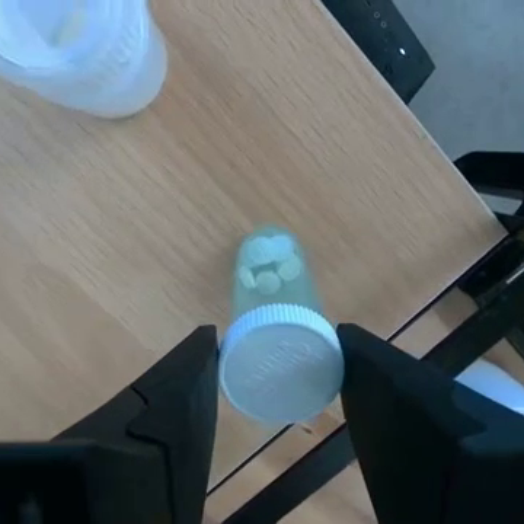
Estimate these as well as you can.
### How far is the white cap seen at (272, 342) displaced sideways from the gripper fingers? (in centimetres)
Left by 0.4 cm.

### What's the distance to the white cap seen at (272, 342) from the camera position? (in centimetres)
Around 9.4 cm.

